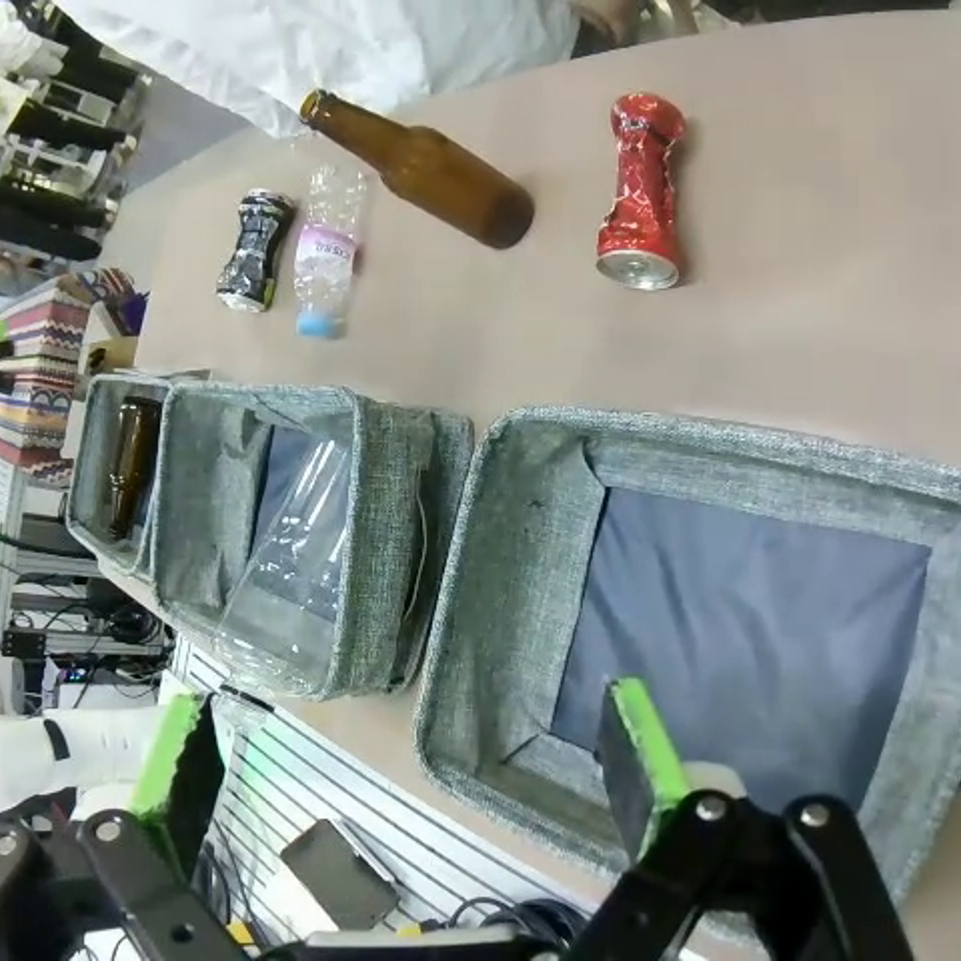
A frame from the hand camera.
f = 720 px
> Could you tell me the width of the small plastic bottle near (339, 189)?
Approximately 5 cm
> Taking depth into account, what's the distance between the small plastic bottle near (339, 189) and the crushed red can near (637, 235)?
Approximately 39 cm
> Quick one: depth of the small plastic bottle near (339, 189)?
Approximately 69 cm
